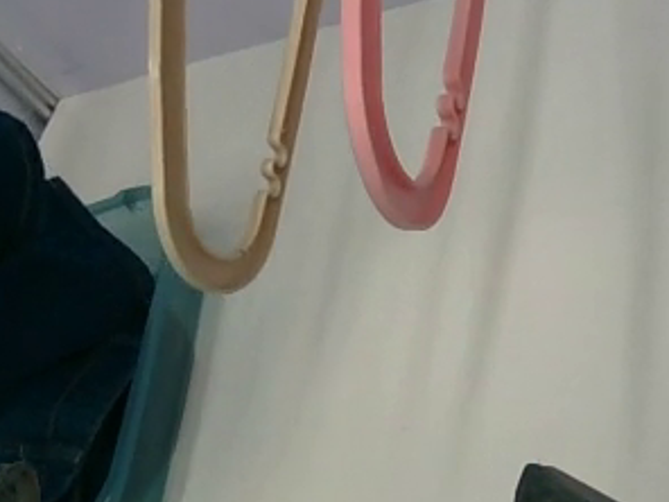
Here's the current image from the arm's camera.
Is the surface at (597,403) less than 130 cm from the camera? Yes
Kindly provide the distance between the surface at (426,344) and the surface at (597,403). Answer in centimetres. 14.1
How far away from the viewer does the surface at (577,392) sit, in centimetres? 58.3
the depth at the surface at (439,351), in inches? 25.8
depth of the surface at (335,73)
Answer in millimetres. 923
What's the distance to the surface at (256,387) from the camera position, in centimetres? 71.9
